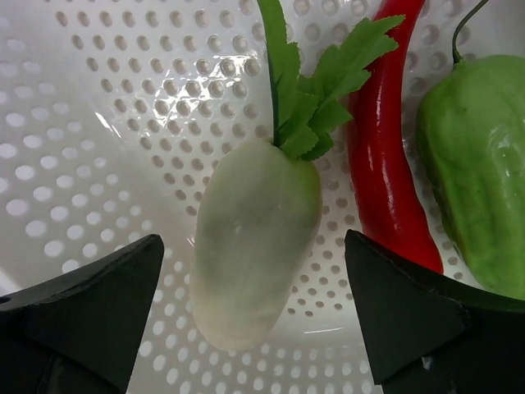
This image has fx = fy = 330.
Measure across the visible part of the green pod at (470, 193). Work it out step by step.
Actual size ~ 8.6 cm
Edge pixels: (470, 61), (470, 269)
Size in the image = 269 - 61 = 208 px
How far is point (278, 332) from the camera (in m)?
0.23
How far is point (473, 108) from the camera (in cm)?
11.0
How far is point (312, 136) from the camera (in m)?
0.12
